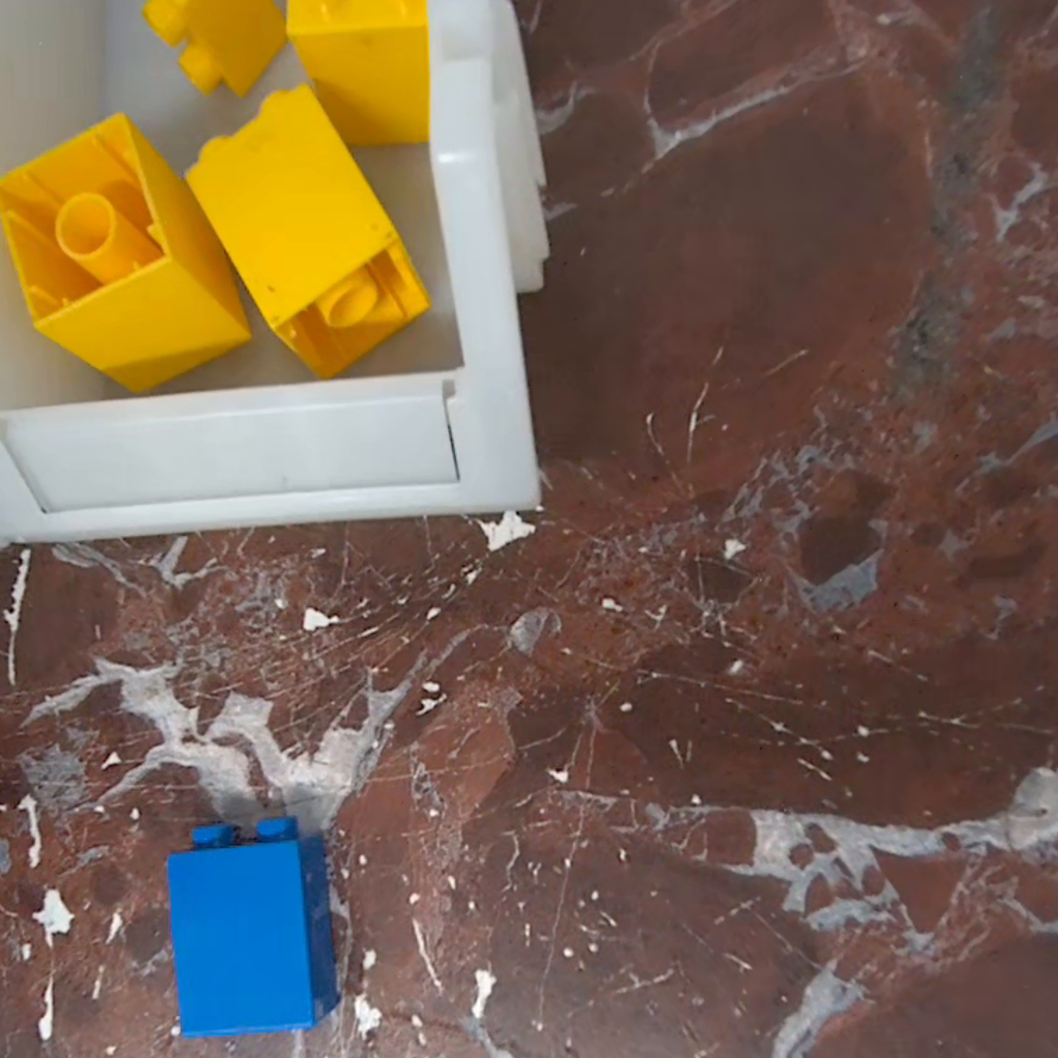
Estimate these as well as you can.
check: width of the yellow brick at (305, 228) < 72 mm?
Yes
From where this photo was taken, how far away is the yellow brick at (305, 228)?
19.5 cm
